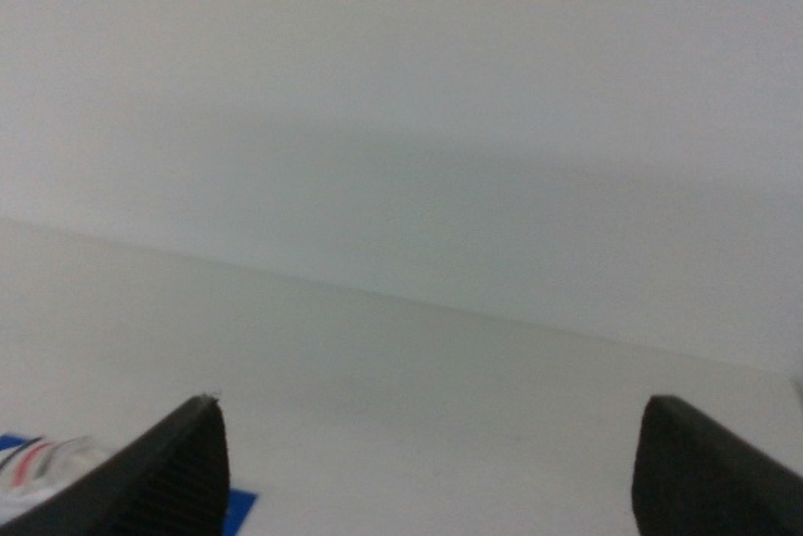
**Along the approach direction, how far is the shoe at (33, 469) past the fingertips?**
25 cm

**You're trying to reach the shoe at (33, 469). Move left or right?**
Left

